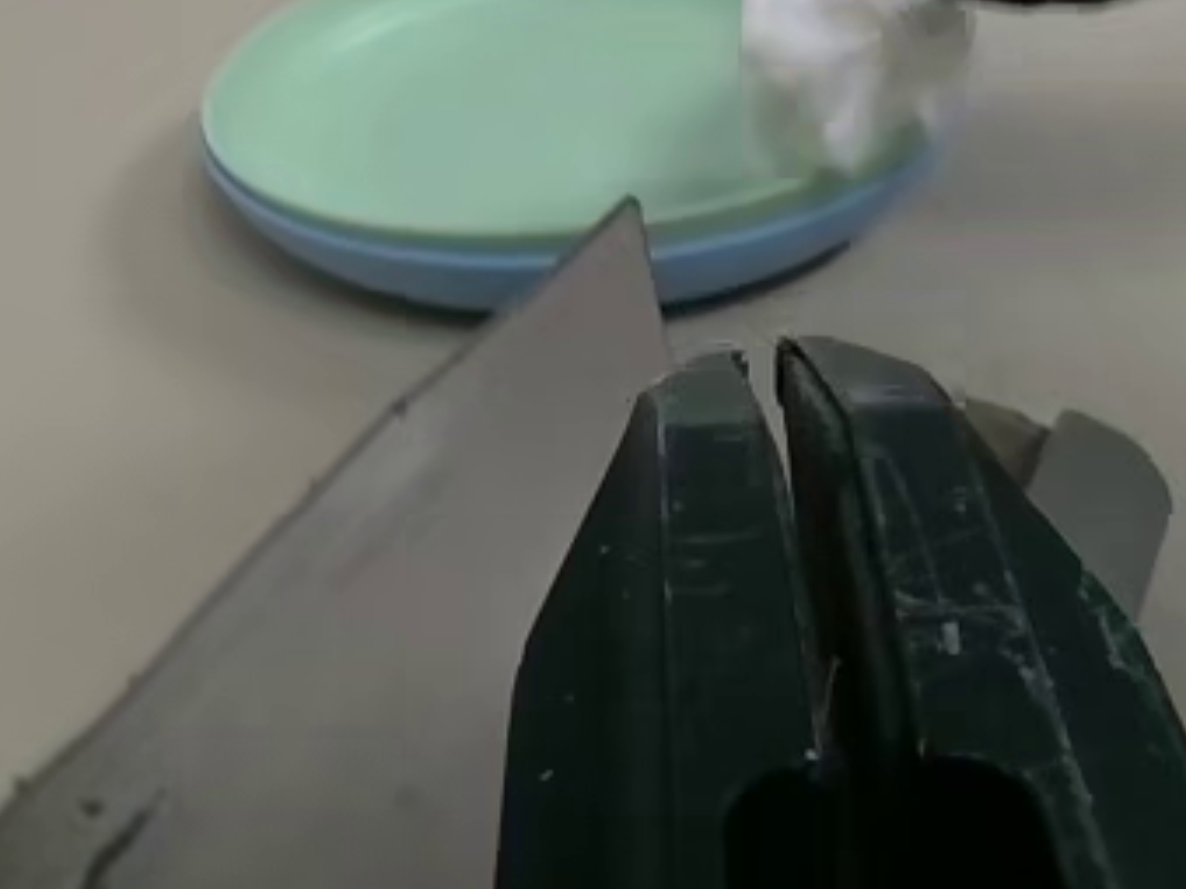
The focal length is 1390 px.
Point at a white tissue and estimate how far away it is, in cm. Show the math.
Position in the image: (851, 50)
Opposite edges: (743, 14), (967, 14)
Apparent span = 967 - 743 = 224 px
Physical span ≈ 4.2 cm
Distance from the camera = focal length × physical span / apparent span = 1390 × 4.2 / 224 = 26.1 cm
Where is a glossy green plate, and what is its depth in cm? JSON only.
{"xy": [477, 92], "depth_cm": 37.0}
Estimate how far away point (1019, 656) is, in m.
0.065
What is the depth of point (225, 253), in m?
0.316
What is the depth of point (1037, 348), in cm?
26.3
